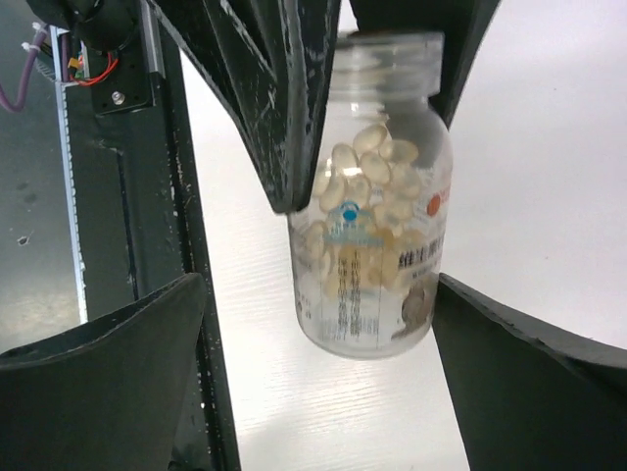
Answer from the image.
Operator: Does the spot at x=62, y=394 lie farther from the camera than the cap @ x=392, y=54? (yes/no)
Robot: No.
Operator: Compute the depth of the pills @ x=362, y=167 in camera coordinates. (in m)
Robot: 0.096
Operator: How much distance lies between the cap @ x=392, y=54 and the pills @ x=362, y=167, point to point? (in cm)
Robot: 2.7
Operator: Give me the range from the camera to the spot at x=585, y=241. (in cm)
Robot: 39.5
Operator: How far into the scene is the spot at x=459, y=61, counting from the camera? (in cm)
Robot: 10.5
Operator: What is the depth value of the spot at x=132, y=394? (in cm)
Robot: 9.3
